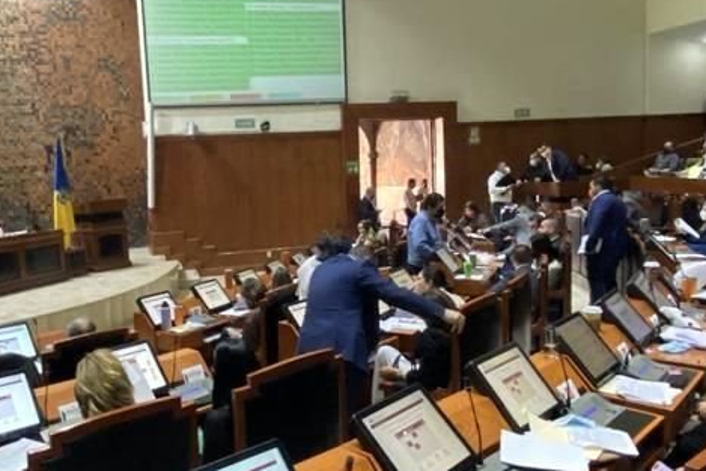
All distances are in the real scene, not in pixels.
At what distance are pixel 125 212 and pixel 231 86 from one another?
260 centimetres

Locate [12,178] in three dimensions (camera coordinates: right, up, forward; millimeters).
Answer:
(-5006, 840, 11469)

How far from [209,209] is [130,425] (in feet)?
34.6

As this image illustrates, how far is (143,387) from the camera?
3.90 metres

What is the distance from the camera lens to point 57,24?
11.9 metres

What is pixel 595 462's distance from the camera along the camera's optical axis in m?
2.62

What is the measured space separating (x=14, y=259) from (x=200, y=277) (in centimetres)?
312

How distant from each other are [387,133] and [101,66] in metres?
5.84

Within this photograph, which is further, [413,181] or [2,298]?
[413,181]

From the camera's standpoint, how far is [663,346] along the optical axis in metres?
4.23

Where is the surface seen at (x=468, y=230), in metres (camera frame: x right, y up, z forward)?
(1.52, 0.04, 11.00)

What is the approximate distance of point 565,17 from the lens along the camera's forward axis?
602 inches

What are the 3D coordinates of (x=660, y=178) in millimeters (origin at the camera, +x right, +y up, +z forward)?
(4413, 800, 12236)

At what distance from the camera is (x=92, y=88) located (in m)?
12.2

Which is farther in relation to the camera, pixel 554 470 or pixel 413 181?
pixel 413 181

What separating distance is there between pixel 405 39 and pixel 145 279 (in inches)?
258

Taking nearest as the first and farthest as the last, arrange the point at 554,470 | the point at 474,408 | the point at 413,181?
the point at 554,470 → the point at 474,408 → the point at 413,181

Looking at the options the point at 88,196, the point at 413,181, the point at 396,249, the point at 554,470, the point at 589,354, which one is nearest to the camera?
the point at 554,470

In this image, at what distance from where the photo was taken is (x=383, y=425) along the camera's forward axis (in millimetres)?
2370

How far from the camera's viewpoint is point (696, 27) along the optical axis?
1497cm

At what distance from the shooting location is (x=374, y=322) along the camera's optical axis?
4374mm

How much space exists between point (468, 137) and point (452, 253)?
7.00m
